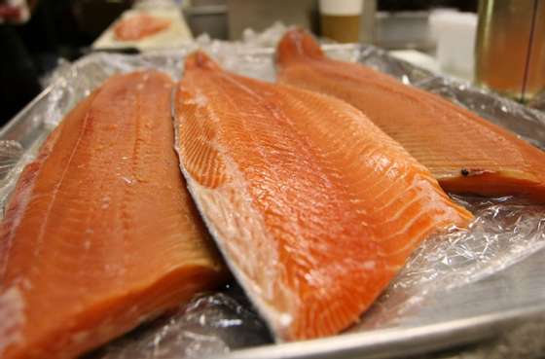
The salmon fillet at (301, 196) — how wide is it in reality? Answer: 19.6 centimeters
how long the white container is? Answer: 12.2 centimeters
Compute the norm of the vector from the salmon fillet at (301, 196) to the white container at (454, 41). Answer: 62.5 centimeters
